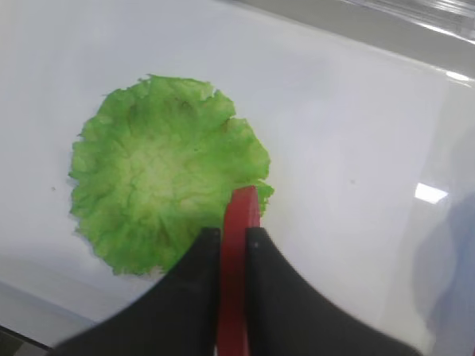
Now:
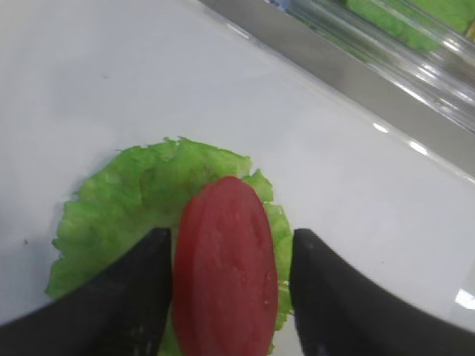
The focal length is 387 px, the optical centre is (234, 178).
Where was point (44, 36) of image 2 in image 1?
[39, 25]
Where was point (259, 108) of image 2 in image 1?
[219, 46]
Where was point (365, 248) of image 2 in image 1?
[329, 145]
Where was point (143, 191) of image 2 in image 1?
[130, 124]
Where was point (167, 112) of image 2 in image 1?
[144, 64]
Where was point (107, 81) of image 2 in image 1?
[93, 49]
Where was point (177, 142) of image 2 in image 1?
[148, 80]
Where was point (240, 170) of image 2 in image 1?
[204, 94]
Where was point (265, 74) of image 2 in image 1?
[220, 16]
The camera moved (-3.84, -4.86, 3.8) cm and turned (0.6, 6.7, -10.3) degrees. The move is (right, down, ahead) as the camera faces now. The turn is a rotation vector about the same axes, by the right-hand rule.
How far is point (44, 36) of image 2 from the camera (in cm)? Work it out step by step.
In image 1: (39, 25)
Lens distortion: small
With the camera's turn undone = (39, 25) rotated by (-0.6, -6.7, 10.3) degrees = (13, -19)
Disparity in y = -19 - 36 = -55 px
Pixels from centre = -19 - 178 = -197 px
Depth = (focal length * move down - pixels from centre * move ahead) / disparity = (387 * (-4.86) - (-197) * 3.8) / (-55) = (-1880.82 - (-748.6)) / (-55) = -1132.22 / (-55) = 20.6 cm
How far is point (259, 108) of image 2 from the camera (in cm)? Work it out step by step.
In image 1: (219, 46)
Lens distortion: small
With the camera's turn undone = (219, 46) rotated by (-0.6, -6.7, 10.3) degrees = (197, 45)
Disparity in y = 45 - 108 = -63 px
Pixels from centre = 45 - 178 = -133 px
Depth = (focal length * move down - pixels from centre * move ahead) / disparity = (387 * (-4.86) - (-133) * 3.8) / (-63) = (-1880.82 - (-505.4)) / (-63) = -1375.42 / (-63) = 21.8 cm
